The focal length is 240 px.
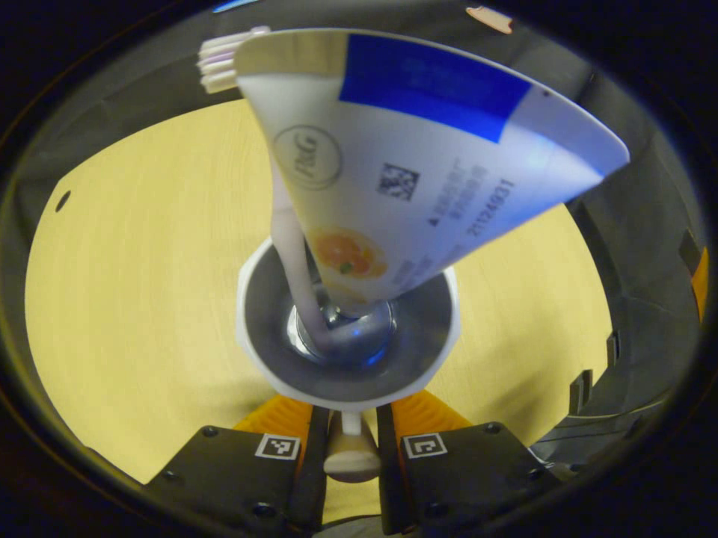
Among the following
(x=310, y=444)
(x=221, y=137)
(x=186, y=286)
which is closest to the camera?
(x=310, y=444)

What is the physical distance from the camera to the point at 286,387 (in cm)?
7.5

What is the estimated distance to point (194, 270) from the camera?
0.656 ft

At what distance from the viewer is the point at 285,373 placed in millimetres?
84

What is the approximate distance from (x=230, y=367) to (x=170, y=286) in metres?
0.113

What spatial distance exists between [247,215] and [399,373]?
227 millimetres

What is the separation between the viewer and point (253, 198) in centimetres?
24.1

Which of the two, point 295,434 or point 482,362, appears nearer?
point 295,434

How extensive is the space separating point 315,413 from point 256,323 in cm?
5.4

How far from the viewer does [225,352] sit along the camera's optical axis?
7.15 inches

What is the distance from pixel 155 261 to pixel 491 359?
398 millimetres

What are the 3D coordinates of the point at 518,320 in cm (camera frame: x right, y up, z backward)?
(20.3, -7.3, -24.8)

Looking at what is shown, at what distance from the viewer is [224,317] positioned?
0.192m

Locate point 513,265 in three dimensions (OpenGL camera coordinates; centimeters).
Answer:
(20.8, 0.7, -27.4)

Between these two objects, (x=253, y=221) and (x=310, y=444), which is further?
(x=253, y=221)

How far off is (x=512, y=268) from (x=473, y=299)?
0.090 metres

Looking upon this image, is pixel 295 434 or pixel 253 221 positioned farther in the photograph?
pixel 253 221

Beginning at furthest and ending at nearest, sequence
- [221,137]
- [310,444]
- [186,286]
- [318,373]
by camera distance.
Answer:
[221,137], [186,286], [318,373], [310,444]

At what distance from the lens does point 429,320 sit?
10.4 centimetres

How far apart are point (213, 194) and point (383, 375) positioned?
0.276 m

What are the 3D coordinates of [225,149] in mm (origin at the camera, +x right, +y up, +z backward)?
(-187, 195, -262)

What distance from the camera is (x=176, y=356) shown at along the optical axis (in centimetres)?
16.7

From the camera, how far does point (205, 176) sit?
24.1 centimetres
